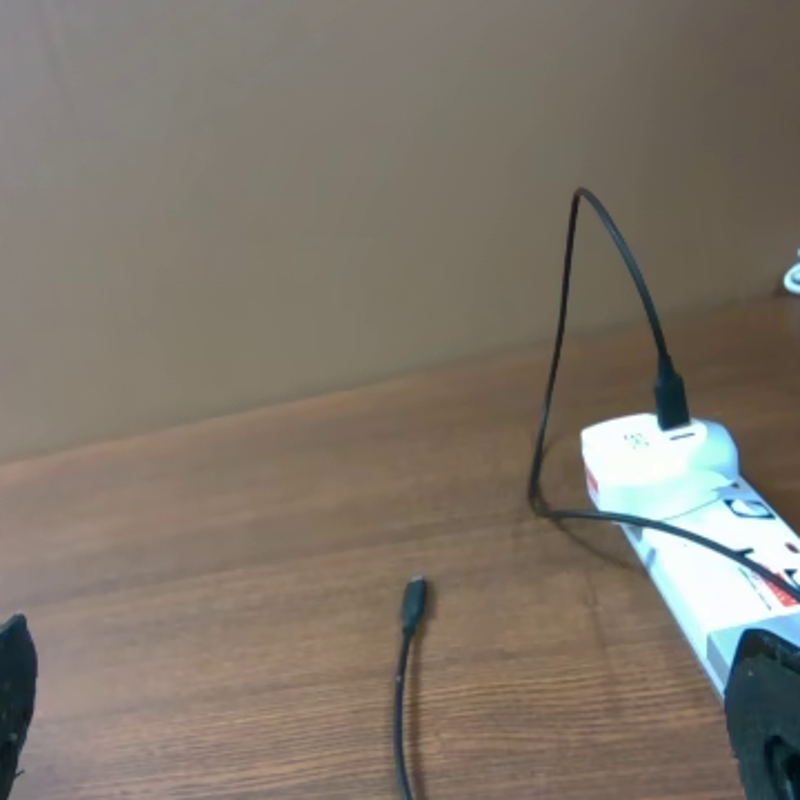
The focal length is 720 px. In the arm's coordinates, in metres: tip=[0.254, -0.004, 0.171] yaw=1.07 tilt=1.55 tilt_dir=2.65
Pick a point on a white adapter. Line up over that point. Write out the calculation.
White adapter: at (663, 474)
Spot straight below the gripper: below the image
Error right in the image ≈ 0.100 m
Error up in the image ≈ 0.215 m
Image right, in the arm's axes = (cos(yaw), sin(yaw)) = (cos(1.07), sin(1.07)) = (0.480, 0.877)
Image up, in the arm's axes = (-sin(yaw), cos(yaw)) = (-0.877, 0.480)
Move = error right × image right + error up × image up = 0.100 × (0.480, 0.877) + 0.215 × (-0.877, 0.480) = (-0.141, 0.191) m
New position = tip + move = (0.254, -0.004) + (-0.141, 0.191) = (0.113, 0.187) m
Length of the move = √((-0.141)² + 0.191²) = 0.237 m
Lined up before moving (within 0.02 m)? 0.237 ≥ 0.02, so no
